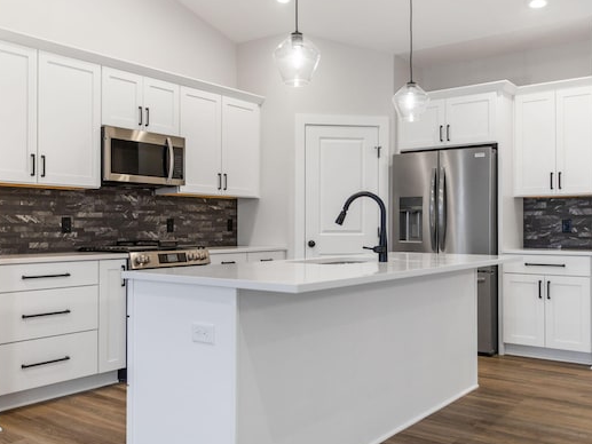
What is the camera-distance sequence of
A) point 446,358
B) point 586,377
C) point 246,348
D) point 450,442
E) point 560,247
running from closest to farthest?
point 246,348
point 450,442
point 446,358
point 586,377
point 560,247

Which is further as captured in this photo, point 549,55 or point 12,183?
point 549,55

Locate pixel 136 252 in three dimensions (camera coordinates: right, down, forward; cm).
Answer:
(-107, 20, 412)

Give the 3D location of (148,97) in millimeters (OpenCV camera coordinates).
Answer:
(-1099, -924, 4553)

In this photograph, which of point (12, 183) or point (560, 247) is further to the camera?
point (560, 247)

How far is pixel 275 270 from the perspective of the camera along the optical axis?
8.42 feet

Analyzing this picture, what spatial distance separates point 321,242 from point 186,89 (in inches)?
69.9

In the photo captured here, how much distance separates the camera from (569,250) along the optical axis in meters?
5.29

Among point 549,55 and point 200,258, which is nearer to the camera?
point 200,258

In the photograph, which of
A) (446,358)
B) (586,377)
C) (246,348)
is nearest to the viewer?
(246,348)

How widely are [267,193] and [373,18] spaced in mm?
1772

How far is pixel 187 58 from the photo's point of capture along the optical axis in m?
5.27

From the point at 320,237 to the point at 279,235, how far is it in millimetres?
361

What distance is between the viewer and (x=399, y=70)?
5756 mm

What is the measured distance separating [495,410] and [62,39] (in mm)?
3729

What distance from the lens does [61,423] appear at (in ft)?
10.8

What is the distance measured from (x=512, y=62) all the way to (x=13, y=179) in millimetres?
4396

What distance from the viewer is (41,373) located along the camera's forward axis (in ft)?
11.9

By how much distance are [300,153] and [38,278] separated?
2.61 metres

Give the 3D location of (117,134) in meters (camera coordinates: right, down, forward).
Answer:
(-1.25, -0.61, 4.29)

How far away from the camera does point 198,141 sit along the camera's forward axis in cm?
499

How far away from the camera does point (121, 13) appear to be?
471 centimetres

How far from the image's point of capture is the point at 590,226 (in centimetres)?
539
